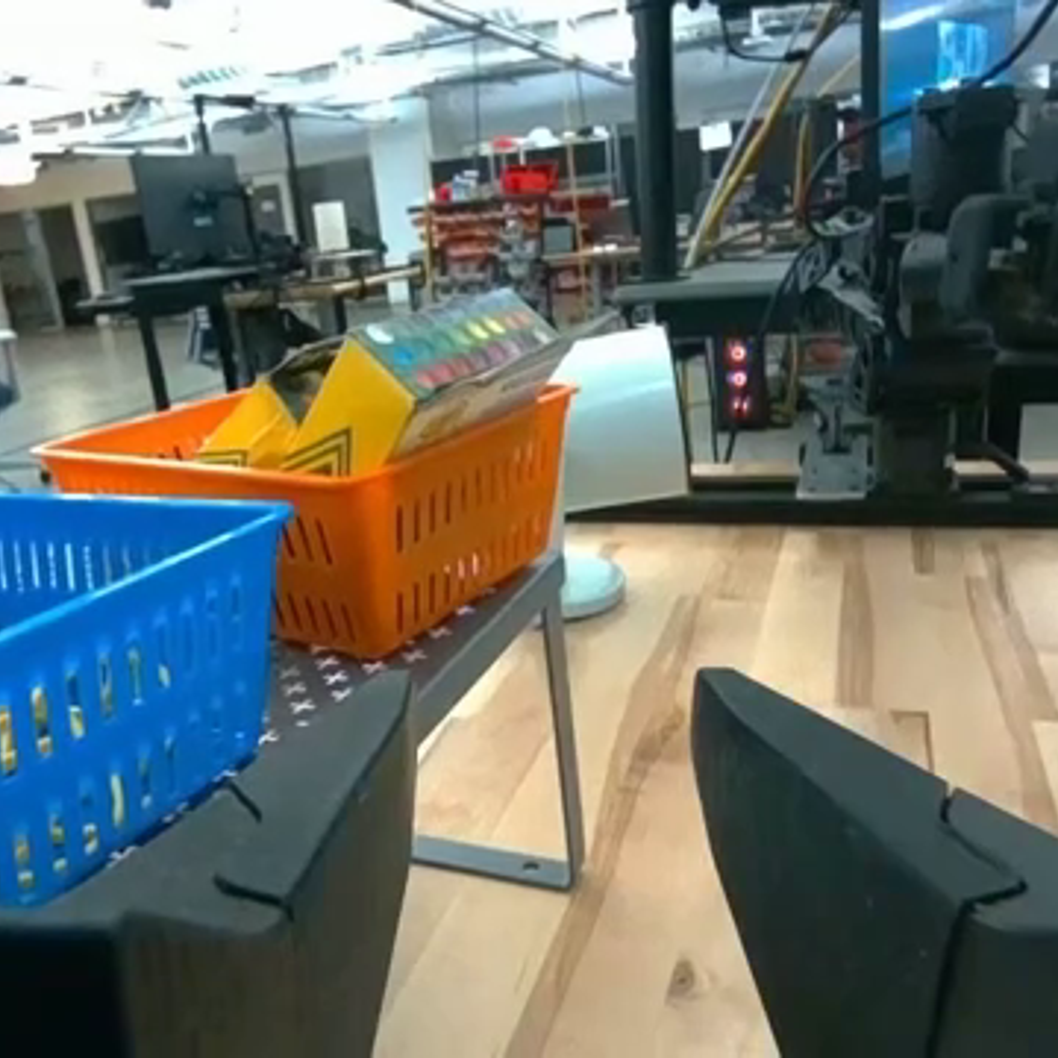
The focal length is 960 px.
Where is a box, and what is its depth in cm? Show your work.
Pixel: (427, 371)
Opposite edges: (354, 330), (406, 454)
Size in the image = sqrt((406 - 354)^2 + (454 - 330)^2) = 134 px
Actual size: about 3.3 cm
Distance from the camera = focal length * actual size / size in the image = 960 * 3.3 / 134 = 23.6 cm
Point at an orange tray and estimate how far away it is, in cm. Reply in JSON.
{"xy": [409, 533], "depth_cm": 25.7}
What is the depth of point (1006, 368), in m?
1.00
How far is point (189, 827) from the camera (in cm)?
6.7
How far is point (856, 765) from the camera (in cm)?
8.0
